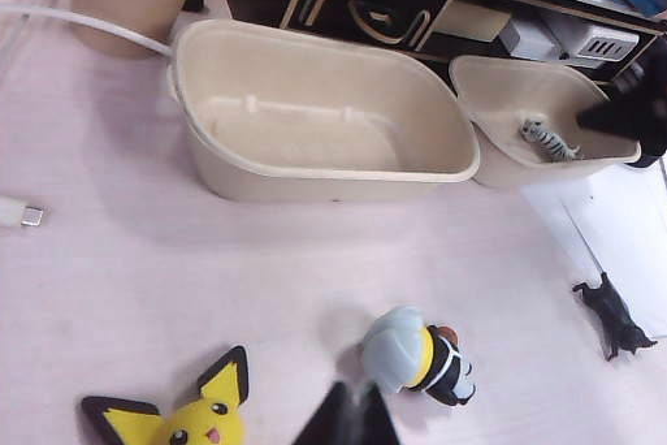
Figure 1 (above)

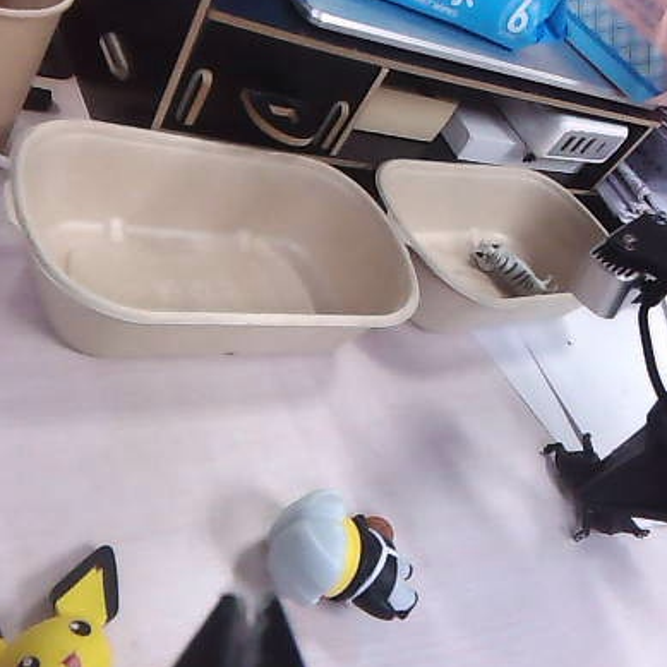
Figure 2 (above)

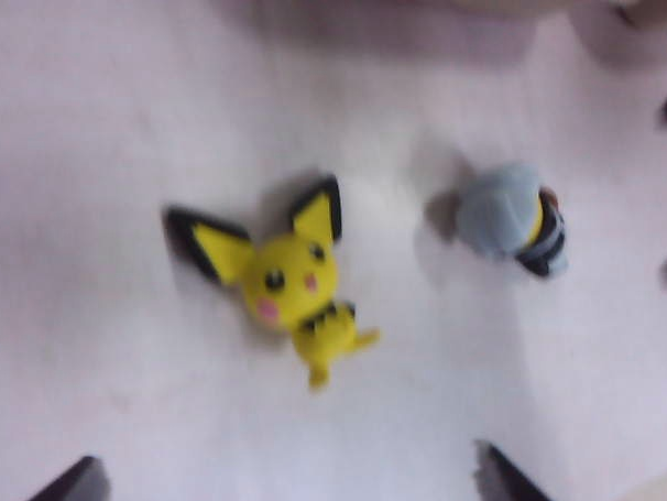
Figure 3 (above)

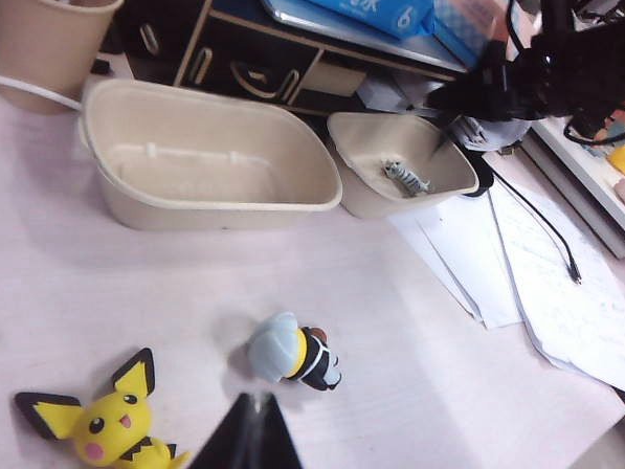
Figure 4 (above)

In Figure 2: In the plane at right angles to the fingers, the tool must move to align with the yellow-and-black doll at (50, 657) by 68 millimeters to the left and 109 millimeters down.
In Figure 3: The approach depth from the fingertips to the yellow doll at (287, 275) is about 74 millimeters.
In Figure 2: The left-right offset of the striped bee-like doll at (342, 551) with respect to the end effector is 12 millimeters to the right.
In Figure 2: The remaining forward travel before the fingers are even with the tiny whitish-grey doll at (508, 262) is 393 millimeters.
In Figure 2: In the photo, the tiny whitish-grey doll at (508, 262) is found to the right of the gripper.
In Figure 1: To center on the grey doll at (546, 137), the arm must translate right.
